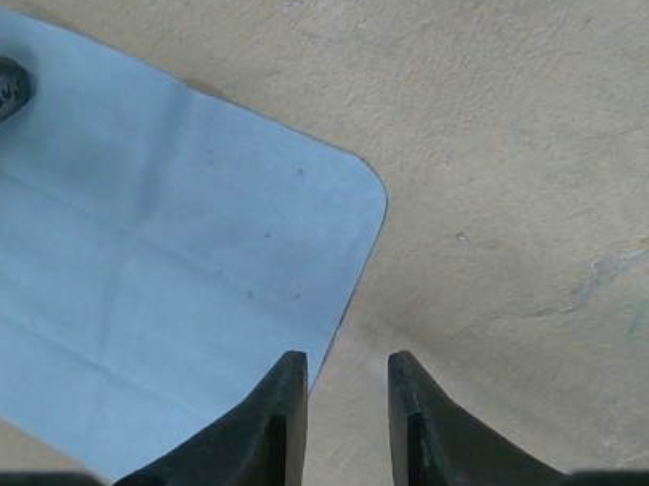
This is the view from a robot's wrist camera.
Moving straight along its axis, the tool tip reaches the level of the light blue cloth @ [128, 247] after 1.9 inches.
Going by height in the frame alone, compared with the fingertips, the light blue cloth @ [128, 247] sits higher.
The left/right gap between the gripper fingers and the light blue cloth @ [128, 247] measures 2.6 inches left.
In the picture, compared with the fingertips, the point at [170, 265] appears higher.
